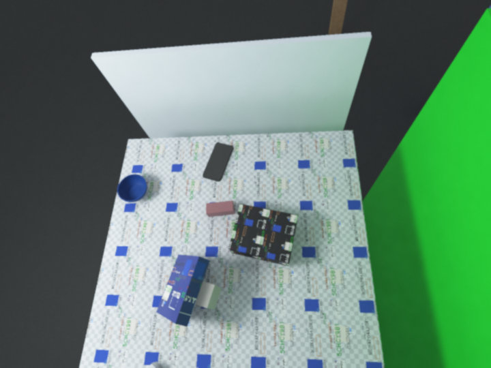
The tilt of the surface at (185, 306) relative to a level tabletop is 41 degrees.
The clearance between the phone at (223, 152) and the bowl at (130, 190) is 0.191 meters.
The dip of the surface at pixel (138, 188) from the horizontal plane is 3 degrees.
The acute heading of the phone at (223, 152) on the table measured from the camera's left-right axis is 71 degrees.
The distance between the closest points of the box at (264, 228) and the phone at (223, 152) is 0.135 meters.
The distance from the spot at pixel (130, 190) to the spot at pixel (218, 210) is 0.342 meters.
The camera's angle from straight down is 25 degrees.
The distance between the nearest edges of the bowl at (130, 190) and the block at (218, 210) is 0.217 meters.
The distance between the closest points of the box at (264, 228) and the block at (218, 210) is 0.022 meters.
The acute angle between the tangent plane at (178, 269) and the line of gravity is 42 degrees.
